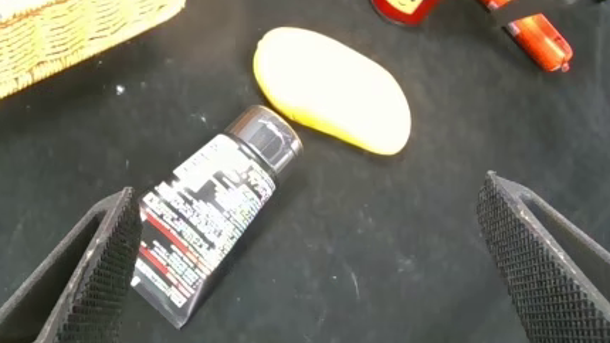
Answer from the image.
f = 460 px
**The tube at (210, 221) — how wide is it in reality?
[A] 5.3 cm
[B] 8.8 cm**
[A] 5.3 cm

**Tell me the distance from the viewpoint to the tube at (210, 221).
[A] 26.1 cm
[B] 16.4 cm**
[A] 26.1 cm

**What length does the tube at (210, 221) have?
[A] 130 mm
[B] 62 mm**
[A] 130 mm

